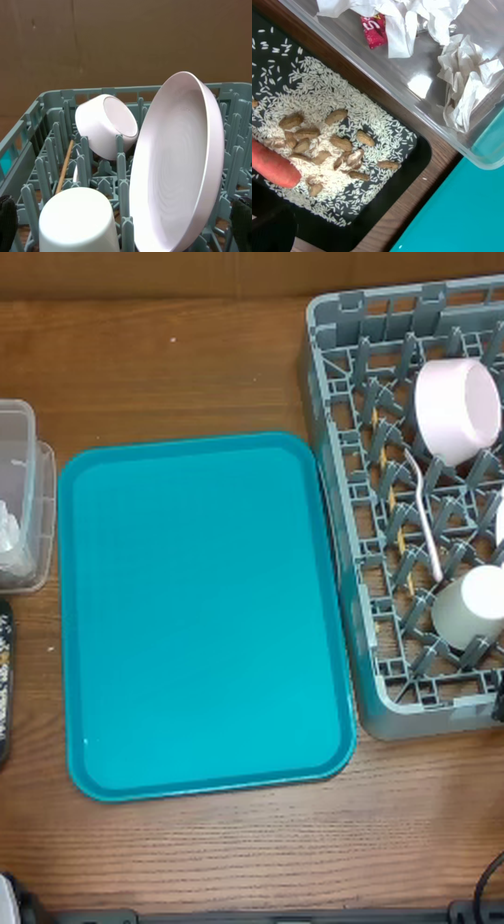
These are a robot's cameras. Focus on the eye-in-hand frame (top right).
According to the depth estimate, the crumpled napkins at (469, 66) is 23.2 cm from the camera.
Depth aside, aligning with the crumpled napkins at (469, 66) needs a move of 5.8 cm to the right and 2.8 cm up.
